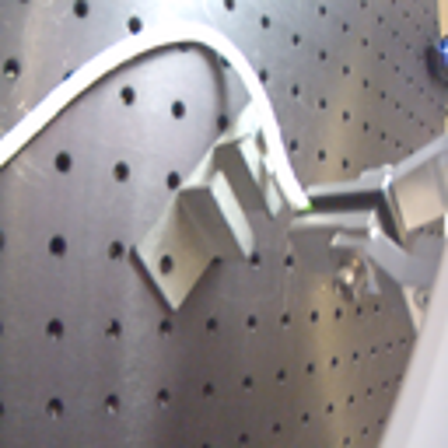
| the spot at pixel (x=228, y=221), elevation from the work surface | 2.9 cm |
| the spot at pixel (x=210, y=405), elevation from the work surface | 0.0 cm |
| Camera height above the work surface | 14.3 cm |
